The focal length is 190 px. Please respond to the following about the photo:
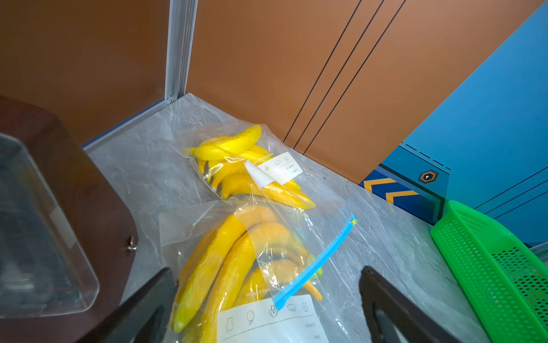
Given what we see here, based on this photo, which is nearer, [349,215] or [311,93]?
[349,215]

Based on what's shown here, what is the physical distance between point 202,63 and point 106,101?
0.24 m

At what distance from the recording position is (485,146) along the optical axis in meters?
0.48

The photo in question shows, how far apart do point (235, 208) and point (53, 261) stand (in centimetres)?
18.1

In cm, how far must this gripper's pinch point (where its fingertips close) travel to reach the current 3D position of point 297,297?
19.1

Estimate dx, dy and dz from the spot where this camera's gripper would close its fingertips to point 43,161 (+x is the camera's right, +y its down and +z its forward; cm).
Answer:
(-11.7, -5.3, 0.4)

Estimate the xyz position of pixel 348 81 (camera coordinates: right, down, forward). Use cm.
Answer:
(19.1, -19.3, 45.8)

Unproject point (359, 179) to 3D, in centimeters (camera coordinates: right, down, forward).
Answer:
(28.8, 3.5, 60.9)

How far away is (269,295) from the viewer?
227 millimetres

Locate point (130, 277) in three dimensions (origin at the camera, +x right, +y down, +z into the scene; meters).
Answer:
(-0.162, 0.121, 0.226)

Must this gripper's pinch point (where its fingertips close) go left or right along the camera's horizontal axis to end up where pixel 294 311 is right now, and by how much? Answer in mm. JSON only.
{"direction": "right", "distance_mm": 31}

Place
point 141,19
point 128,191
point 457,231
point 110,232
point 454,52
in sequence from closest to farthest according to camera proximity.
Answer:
1. point 110,232
2. point 128,191
3. point 141,19
4. point 454,52
5. point 457,231

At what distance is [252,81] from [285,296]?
45.2cm

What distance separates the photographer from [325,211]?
0.43 metres

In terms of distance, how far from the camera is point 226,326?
185 millimetres

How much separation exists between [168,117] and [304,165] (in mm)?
354

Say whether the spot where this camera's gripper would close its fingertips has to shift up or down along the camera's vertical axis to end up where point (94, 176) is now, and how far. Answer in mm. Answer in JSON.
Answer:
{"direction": "up", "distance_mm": 44}

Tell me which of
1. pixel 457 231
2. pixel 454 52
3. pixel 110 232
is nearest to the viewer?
pixel 110 232

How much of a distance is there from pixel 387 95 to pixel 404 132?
0.362 ft

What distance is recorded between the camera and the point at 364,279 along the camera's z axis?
9.3 cm

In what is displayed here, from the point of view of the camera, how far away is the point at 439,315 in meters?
0.38

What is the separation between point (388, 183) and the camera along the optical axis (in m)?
0.59

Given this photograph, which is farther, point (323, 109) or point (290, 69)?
point (323, 109)

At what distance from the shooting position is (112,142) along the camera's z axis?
1.110 ft

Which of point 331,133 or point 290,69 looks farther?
point 331,133

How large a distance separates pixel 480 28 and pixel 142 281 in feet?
2.23

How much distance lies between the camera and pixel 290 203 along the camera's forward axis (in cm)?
34.9
